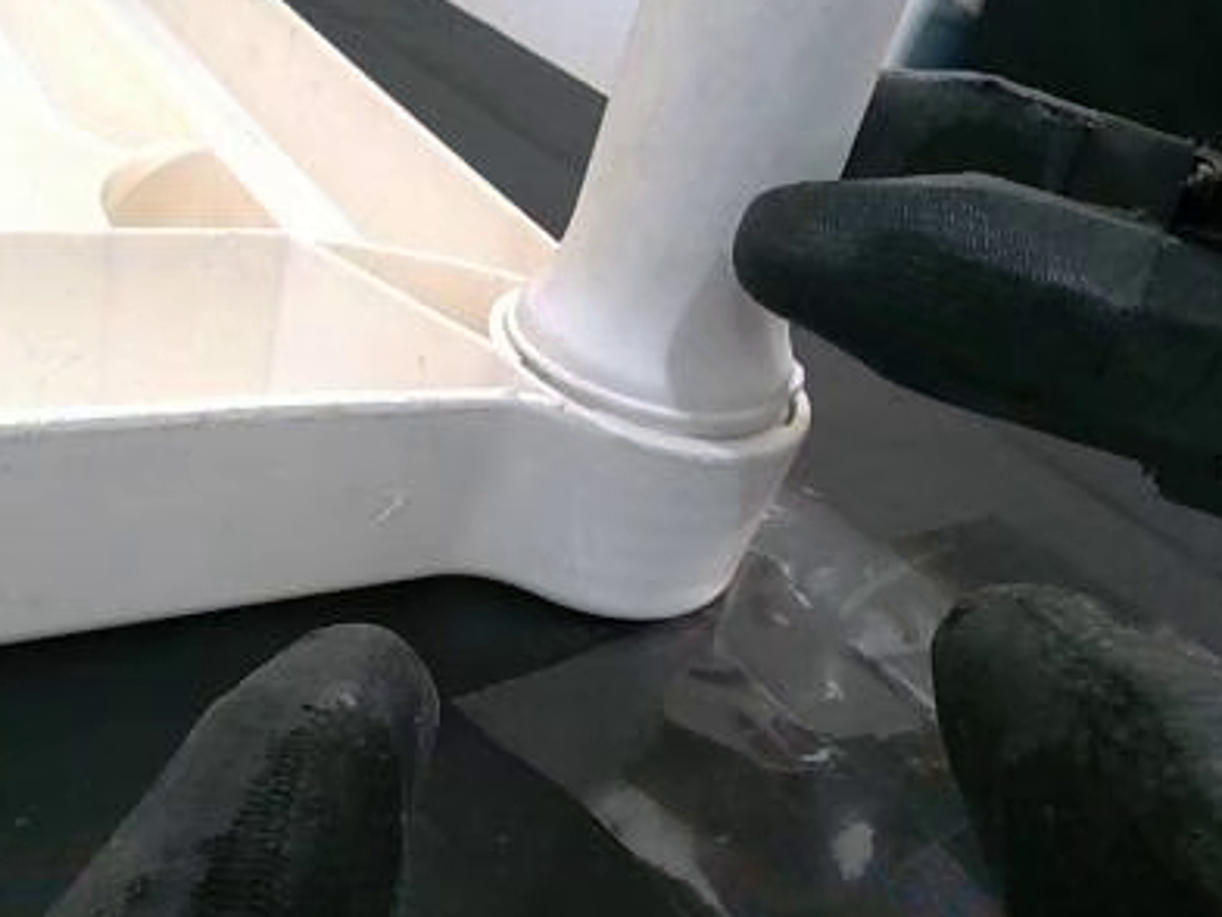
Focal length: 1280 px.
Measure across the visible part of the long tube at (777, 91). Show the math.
Physical size ≈ 3.6 cm
Edges: (630, 44), (858, 117)
Size in pixels = √((858 − 630)² + (117 − 44)²) = 239 px
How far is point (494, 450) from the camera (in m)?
0.206
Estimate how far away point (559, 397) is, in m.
0.211
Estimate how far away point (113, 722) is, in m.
0.173
